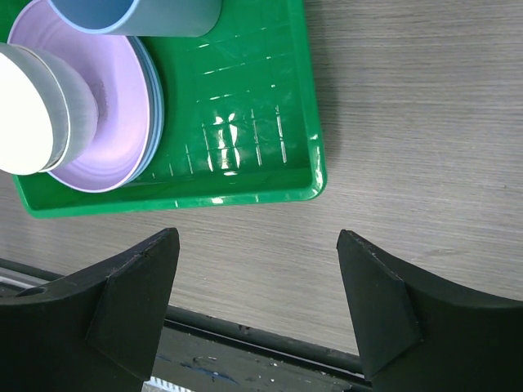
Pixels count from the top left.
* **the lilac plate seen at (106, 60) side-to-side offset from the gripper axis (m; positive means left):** 0.161
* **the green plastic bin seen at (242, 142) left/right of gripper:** left
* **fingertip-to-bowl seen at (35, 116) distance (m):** 0.239
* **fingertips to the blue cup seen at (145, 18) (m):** 0.163
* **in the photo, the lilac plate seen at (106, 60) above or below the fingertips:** above
